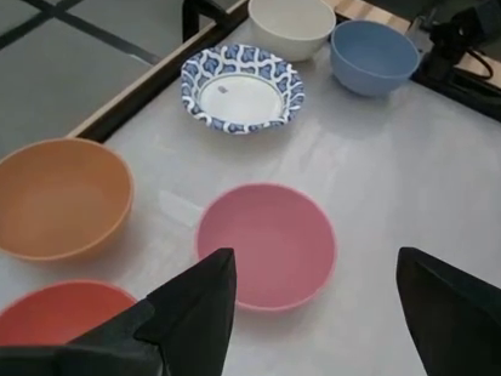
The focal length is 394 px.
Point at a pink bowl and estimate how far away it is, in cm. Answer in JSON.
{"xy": [266, 244], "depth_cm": 46.8}
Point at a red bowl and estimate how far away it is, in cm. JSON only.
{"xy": [52, 314], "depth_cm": 36.6}
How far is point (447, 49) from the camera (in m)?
0.682
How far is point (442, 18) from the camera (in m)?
0.689
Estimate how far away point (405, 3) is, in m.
2.141
